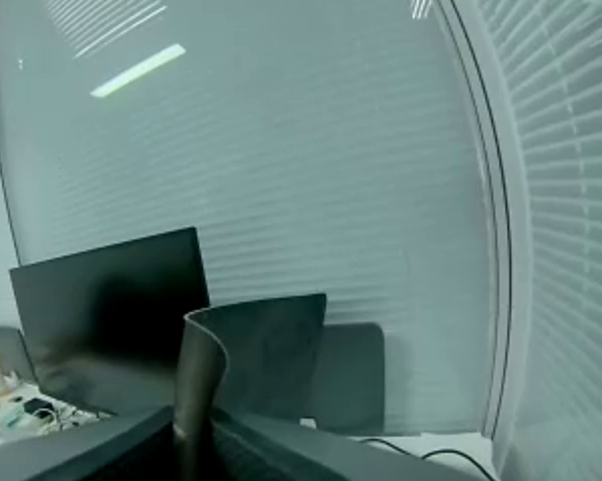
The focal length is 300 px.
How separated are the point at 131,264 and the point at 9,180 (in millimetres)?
756

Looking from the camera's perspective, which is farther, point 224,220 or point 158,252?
point 224,220

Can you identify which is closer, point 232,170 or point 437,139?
point 437,139

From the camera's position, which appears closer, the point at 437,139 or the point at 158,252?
the point at 158,252

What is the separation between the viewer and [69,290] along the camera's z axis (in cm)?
47.5

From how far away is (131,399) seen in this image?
0.460 meters

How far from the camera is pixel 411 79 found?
0.506 meters

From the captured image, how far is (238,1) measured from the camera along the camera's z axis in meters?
0.523

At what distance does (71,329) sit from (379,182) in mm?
662

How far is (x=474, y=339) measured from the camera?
540mm

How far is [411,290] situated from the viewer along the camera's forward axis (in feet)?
1.807

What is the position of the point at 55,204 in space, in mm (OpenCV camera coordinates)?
(-664, -117, 656)

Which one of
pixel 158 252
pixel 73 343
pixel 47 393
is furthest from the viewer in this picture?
pixel 47 393

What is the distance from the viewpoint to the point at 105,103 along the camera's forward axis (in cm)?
59.4

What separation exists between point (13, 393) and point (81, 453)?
124.3 cm

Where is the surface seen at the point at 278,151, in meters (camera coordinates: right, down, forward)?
(-0.036, -0.162, 0.556)

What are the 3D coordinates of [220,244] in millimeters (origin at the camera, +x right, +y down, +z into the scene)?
(-159, 7, 597)

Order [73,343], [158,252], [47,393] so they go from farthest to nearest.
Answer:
[47,393] > [73,343] > [158,252]

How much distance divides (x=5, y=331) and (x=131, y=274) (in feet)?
2.947

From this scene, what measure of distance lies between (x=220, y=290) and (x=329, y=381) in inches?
10.95

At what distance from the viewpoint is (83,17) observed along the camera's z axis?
0.571 metres

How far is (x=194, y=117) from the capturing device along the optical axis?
570 mm

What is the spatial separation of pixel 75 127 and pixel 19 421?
2.781 ft
